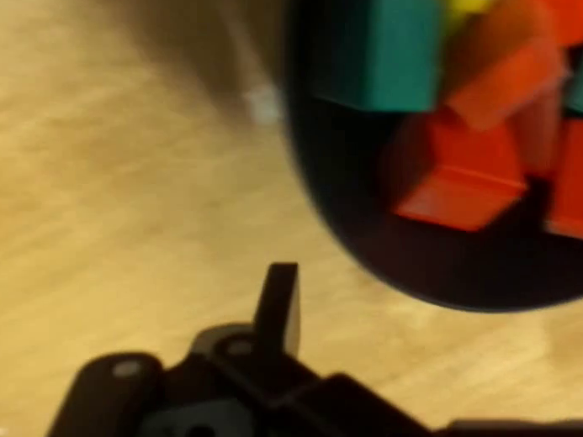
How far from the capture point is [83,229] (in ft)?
0.792

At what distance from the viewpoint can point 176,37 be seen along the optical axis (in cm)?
21.0

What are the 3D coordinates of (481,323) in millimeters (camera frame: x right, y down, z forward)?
(97, 54, 304)

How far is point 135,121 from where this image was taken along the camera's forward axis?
0.731 feet

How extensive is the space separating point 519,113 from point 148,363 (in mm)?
154

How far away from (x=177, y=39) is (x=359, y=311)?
14.5 centimetres

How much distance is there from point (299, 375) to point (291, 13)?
8.4cm

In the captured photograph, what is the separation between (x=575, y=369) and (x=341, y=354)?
14.4cm

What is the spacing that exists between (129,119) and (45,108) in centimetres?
2.6

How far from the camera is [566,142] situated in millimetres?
208

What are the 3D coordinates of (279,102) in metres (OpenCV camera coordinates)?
(-0.004, -0.042, 0.227)

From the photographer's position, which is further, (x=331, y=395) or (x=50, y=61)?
(x=50, y=61)

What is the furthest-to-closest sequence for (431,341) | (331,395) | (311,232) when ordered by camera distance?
(431,341)
(311,232)
(331,395)

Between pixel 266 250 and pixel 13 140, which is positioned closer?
pixel 13 140

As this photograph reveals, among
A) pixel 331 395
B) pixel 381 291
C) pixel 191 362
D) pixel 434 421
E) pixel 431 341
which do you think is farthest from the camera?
pixel 434 421

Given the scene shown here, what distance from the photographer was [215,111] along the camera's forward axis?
225 millimetres

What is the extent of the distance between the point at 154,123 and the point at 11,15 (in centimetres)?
5.2

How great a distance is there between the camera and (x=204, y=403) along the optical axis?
112 millimetres

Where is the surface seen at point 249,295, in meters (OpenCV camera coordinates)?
(-0.018, 0.034, 0.271)

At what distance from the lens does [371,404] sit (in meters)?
0.089

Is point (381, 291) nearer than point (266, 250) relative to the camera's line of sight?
No

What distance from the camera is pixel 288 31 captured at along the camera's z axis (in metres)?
0.147

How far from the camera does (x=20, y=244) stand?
0.788 ft
